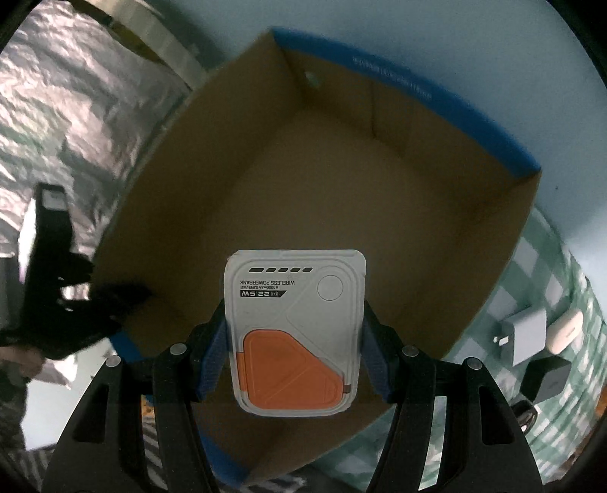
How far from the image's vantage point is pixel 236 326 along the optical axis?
0.327ft

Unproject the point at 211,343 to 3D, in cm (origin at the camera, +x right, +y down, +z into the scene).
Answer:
(-3.2, 3.7, 8.2)

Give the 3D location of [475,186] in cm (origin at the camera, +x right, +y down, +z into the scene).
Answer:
(14.1, -4.8, 13.9)

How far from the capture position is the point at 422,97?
4.08 inches

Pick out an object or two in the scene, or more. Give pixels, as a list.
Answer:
- pale blue smooth wall (474, 49)

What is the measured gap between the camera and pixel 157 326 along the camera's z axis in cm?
19.8

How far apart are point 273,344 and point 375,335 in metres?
0.04

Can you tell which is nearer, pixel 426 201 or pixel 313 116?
pixel 426 201

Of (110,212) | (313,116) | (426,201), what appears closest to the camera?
(426,201)

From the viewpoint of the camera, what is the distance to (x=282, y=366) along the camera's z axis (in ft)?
0.32

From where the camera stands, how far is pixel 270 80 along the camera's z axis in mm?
160

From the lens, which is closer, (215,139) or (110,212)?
(215,139)

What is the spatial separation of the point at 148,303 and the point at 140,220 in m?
0.10

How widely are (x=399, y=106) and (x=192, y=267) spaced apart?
0.25 metres

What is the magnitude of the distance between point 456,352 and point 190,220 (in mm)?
294

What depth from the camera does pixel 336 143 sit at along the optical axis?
0.704ft

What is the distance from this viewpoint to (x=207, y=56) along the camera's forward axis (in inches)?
11.84

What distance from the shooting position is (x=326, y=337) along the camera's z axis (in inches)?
3.88
